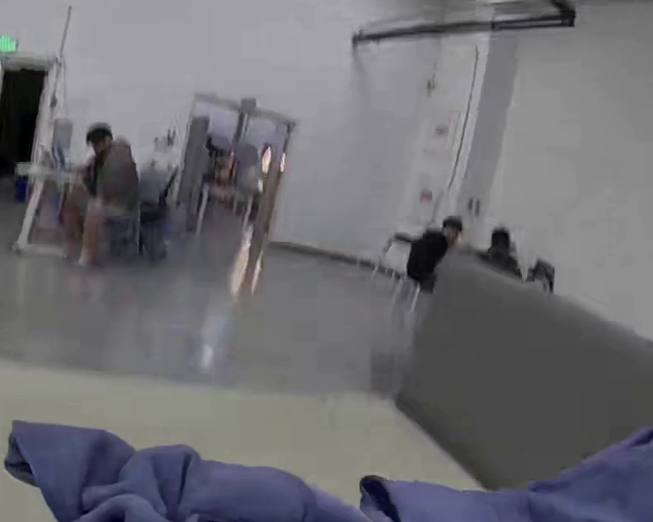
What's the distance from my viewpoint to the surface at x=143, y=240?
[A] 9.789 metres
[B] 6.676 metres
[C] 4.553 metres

[C] 4.553 metres

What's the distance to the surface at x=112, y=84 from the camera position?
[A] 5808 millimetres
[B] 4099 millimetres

[A] 5808 millimetres

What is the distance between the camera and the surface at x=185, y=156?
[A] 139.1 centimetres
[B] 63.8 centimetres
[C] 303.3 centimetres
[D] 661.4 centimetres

[D] 661.4 centimetres

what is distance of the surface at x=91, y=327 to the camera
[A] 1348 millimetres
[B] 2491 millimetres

[B] 2491 millimetres

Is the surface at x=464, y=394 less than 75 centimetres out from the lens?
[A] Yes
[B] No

[B] No

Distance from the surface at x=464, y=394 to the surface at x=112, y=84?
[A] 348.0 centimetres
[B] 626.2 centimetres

[B] 626.2 centimetres

